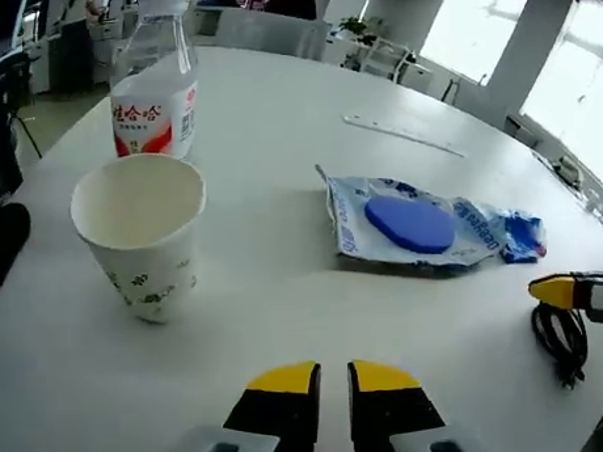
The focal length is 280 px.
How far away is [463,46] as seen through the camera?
2.77 meters

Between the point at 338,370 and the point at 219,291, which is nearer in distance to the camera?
the point at 338,370

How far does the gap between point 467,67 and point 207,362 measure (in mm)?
4076

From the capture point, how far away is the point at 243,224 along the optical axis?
0.22 m

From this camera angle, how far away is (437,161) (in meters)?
0.44

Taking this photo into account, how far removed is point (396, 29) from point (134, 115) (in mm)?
5896

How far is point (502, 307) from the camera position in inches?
8.54

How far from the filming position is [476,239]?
0.27 m

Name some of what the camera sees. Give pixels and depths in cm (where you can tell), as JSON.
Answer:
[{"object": "black coiled cable", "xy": [561, 330]}, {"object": "paper cup", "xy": [143, 233], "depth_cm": 14.9}, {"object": "blue wipes pack", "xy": [521, 233], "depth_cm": 31.2}, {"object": "water bottle", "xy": [156, 74]}]

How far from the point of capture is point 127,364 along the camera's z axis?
0.12 metres

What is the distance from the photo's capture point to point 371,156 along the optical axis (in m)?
0.37

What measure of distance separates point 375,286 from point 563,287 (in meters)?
0.17

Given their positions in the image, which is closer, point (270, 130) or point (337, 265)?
point (337, 265)

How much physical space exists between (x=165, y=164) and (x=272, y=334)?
11.7 cm

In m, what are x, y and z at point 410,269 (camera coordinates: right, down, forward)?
(0.096, 0.038, 0.229)

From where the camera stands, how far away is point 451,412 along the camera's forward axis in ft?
0.45

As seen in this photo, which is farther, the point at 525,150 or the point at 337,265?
the point at 525,150

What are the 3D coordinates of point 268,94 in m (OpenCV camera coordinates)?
(-0.066, -0.240, 0.468)
